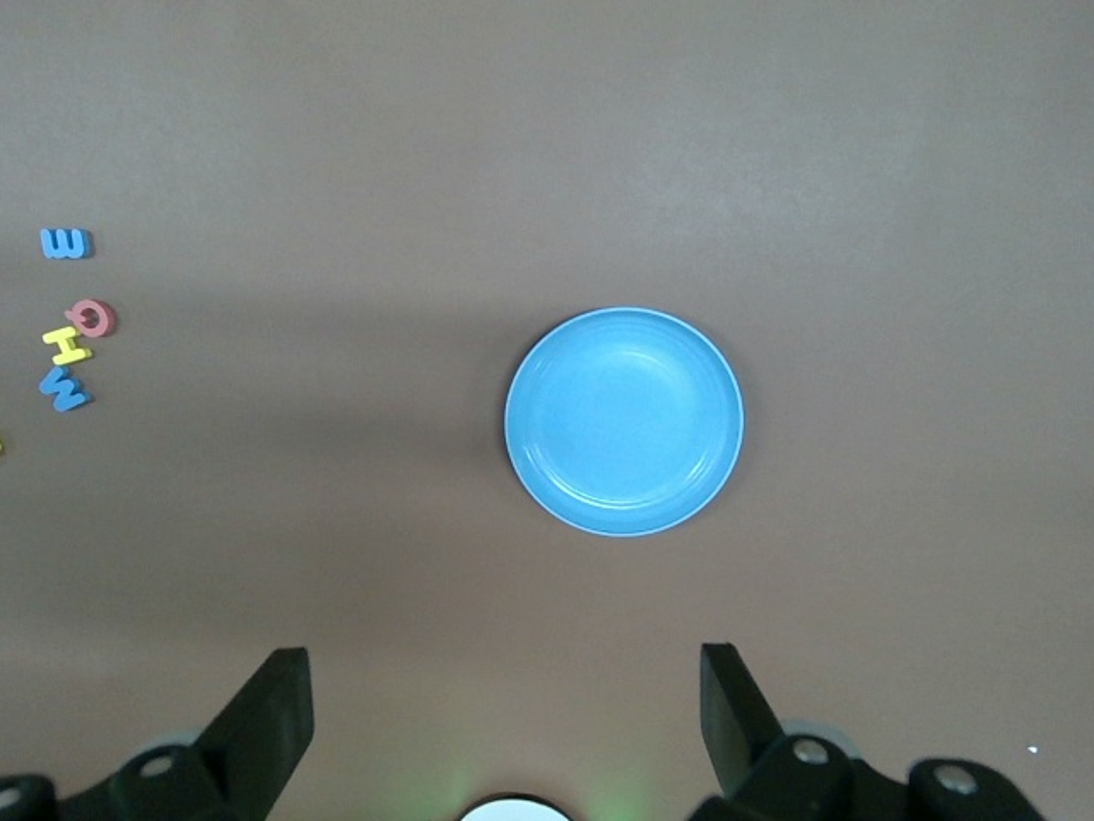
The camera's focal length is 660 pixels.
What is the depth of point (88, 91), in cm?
53.4
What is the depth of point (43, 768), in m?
0.712
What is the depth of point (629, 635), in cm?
62.3
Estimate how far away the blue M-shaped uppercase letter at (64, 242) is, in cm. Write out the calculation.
True size: about 4.4 cm
Edge pixels: (41, 242), (91, 242)
Apparent size = 91 - 41 = 50 px
Distance from the camera = focal length * true size / apparent size = 660 * 4.4 / 50 = 58.1 cm
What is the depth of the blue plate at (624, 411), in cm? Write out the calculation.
True size: about 19.6 cm
Edge pixels: (505, 422), (742, 422)
Apparent size = 742 - 505 = 237 px
Distance from the camera = focal length * true size / apparent size = 660 * 19.6 / 237 = 54.6 cm
